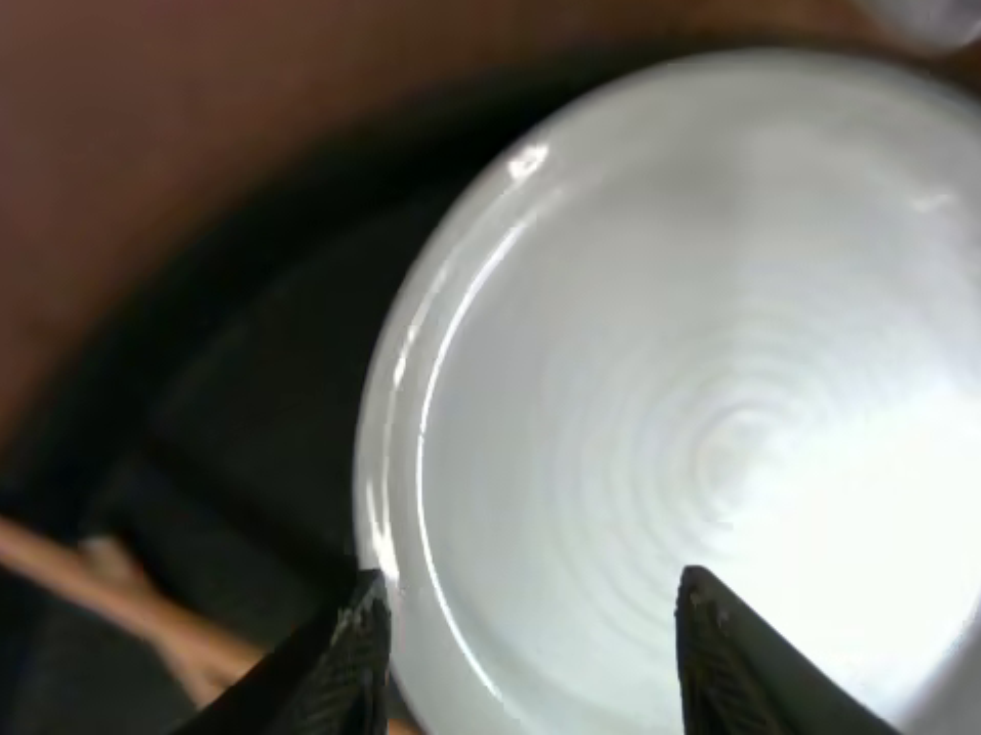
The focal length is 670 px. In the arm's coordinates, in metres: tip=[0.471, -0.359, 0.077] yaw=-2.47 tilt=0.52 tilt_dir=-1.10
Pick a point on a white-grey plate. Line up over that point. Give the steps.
White-grey plate: at (766, 359)
Where the gripper would land: (500, 513)
Gap right in the image ≈ 0.074 m
Gap up in the image ≈ 0.041 m
Image right, in the arm's axes = (cos(yaw), sin(yaw)) = (cos(-2.47), sin(-2.47)) = (-0.783, -0.622)
Image up, in the arm's axes = (-sin(yaw), cos(yaw)) = (0.622, -0.783)
Move = gap right × image right + gap up × image up = 0.074 × (-0.783, -0.622) + 0.041 × (0.622, -0.783) = (-0.032, -0.078) m
New position = tip + move = (0.471, -0.359) + (-0.032, -0.078) = (0.439, -0.437) m
Length of the move = √((-0.032)² + (-0.078)²) = 0.084 m
Lined up before moving (within 0.02 m)? 0.084 ≥ 0.02, so no
